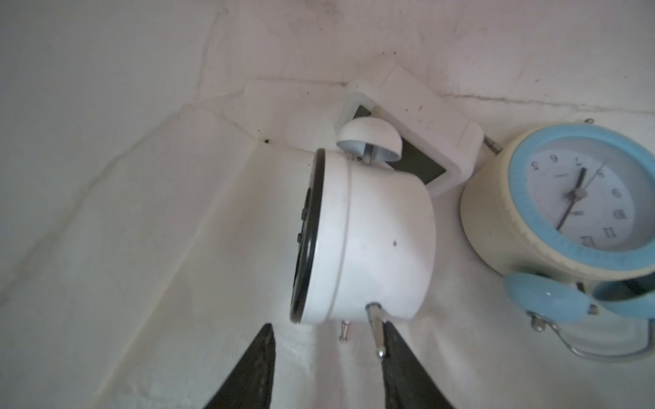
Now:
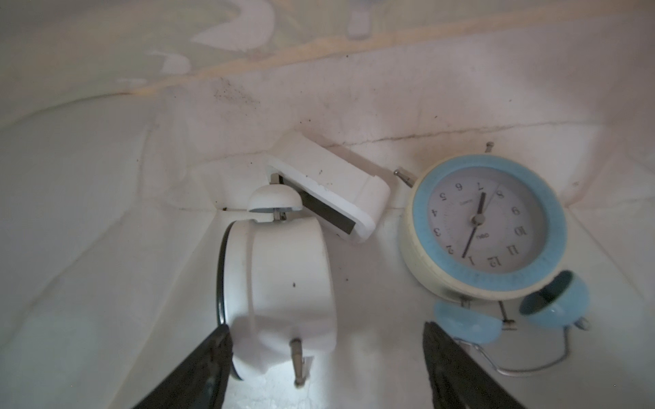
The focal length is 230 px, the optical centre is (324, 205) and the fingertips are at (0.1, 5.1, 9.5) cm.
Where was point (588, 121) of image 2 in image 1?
out of view
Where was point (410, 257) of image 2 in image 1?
[484, 223]
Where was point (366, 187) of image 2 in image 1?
[466, 133]
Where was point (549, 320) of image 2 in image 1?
[633, 310]
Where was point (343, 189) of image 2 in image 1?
[444, 131]
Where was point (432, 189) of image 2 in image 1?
[532, 152]
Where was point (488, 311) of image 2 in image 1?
[576, 290]
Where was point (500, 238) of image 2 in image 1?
[597, 218]
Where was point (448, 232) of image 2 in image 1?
[538, 203]
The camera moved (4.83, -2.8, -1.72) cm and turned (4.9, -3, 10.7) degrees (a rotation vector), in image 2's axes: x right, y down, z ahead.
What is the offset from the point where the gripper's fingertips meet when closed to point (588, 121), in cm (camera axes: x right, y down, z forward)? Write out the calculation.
Match in image 1: out of view, so can't triangulate
Depth ~ 15.0 cm
Right of the camera ~ 17.3 cm
Down from the camera ~ -5.1 cm
Offset = (right, down, depth) - fingertips = (17.3, -5.1, 15.0) - (0.1, 5.1, 9.5) = (17.2, -10.2, 5.5) cm
Between the fingers? no
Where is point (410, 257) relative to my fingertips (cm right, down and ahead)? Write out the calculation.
Match in image 1: (484, 223)
Lens distortion: small
Corrected for the turn = (484, 223) rotated by (-4.9, 3, -10.7) degrees = (506, 211)
Parallax in x = 506 - 410 = 96 px
Pixels from centre = 506 - 324 = 182 px
Depth = (focal length * move right - pixels from centre * move ahead) / parallax = (230 * 4.83 - 182 * (-1.72)) / 96 = (1110.9 - (-313.04)) / 96 = 1423.94 / 96 = 14.8 cm
Right of the camera = (x - centre x) * depth / focal length = (410 - 324) * 14.8 / 230 = 5.5 cm
Down from the camera = (y - centre y) * depth / focal length = (257 - 205) * 14.8 / 230 = 3.3 cm
Offset = (right, down, depth) - fingertips = (5.5, 3.3, 14.8) - (0.1, 5.1, 9.5) = (5.4, -1.8, 5.3) cm
Between the fingers? no
